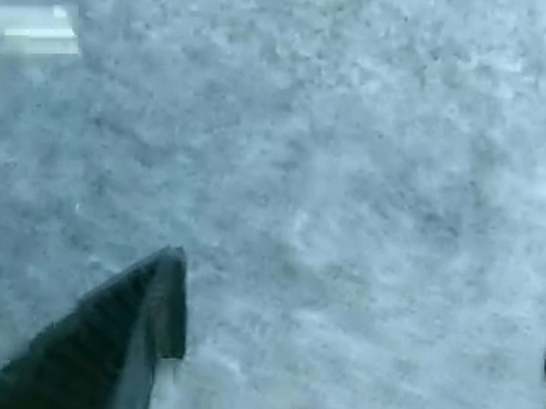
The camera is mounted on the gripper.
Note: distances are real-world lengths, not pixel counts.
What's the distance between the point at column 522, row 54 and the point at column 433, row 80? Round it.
2 cm

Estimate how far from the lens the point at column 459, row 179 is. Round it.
14 cm

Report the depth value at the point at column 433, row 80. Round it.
13 cm

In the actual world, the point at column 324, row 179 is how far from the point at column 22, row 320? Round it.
6 cm

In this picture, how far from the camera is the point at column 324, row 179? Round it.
13 cm

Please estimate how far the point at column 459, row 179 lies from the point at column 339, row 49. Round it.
3 cm

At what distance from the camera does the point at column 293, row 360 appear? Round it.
14 cm

